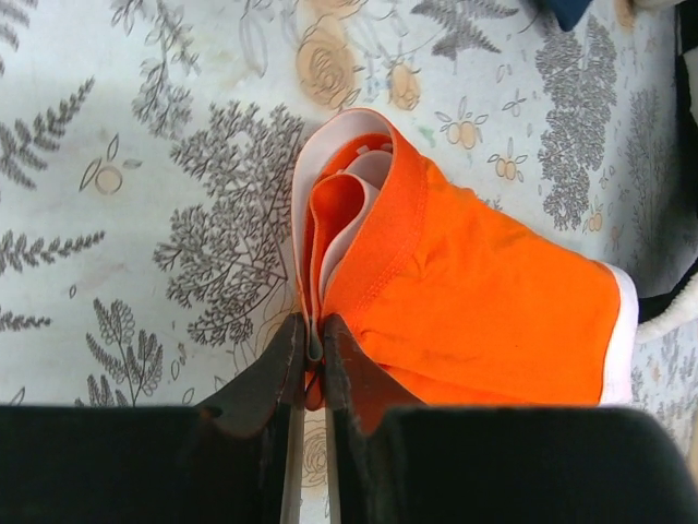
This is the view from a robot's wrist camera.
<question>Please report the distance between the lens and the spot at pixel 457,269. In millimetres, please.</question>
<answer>190 millimetres</answer>
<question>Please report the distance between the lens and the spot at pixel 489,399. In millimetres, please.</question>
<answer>208 millimetres</answer>
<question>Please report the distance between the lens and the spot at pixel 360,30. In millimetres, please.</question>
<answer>186 millimetres</answer>
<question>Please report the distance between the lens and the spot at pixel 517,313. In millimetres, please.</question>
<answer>211 millimetres</answer>
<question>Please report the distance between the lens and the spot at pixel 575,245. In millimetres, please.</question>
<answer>292 millimetres</answer>
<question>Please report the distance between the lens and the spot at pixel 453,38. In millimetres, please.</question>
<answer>219 millimetres</answer>
